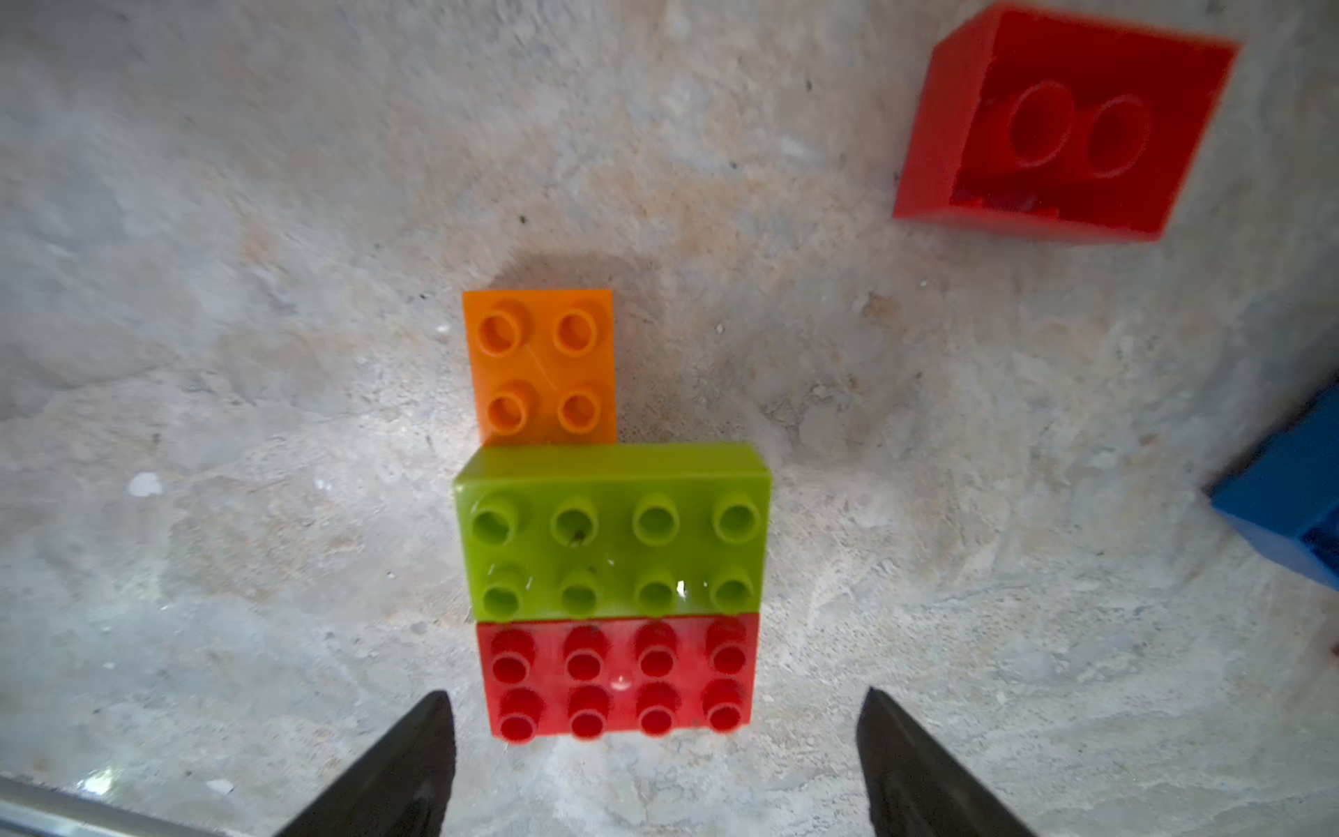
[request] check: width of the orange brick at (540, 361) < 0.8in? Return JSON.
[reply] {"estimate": false}
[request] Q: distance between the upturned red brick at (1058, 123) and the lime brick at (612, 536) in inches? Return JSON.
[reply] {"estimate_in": 5}
